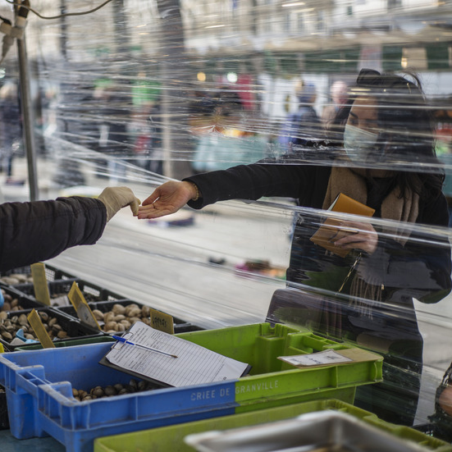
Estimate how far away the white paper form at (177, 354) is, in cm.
175.2
